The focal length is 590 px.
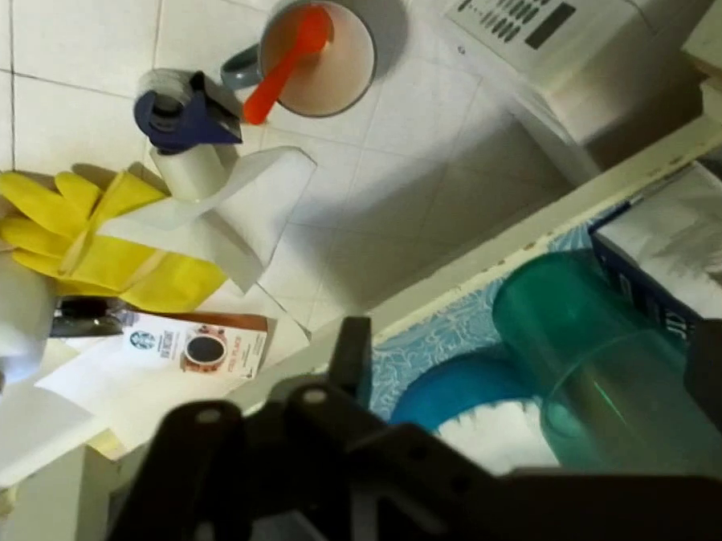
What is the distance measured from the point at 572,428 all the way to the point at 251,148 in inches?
18.73

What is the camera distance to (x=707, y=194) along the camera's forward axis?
0.288 metres

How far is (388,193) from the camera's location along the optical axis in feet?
2.312

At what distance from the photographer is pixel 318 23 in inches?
21.28

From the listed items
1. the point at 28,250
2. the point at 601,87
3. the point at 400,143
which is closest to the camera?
the point at 601,87

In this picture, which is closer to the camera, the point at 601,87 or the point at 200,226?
the point at 601,87

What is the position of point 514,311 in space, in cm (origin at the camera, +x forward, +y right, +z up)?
(31.6, 8.4, -2.2)

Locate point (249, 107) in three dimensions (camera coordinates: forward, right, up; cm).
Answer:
(47.2, -8.6, 12.7)

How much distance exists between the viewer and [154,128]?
21.64 inches

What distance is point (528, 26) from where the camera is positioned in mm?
432

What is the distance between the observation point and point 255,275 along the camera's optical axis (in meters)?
0.693

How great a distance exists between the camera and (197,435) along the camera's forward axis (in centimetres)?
10.4

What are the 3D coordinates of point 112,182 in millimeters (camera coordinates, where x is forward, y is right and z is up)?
(620, -248, 88)

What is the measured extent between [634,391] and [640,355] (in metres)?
0.019

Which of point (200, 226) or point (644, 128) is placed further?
point (200, 226)

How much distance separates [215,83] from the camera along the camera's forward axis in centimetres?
58.5

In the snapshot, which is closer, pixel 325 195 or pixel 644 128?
pixel 644 128

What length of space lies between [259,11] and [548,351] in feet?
1.420

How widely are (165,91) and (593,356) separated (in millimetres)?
435

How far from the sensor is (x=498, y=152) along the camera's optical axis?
0.709 meters

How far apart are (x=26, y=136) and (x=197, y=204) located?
160 millimetres

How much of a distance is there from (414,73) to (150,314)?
1.329 feet

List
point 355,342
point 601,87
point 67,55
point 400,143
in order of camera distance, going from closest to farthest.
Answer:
1. point 355,342
2. point 601,87
3. point 67,55
4. point 400,143
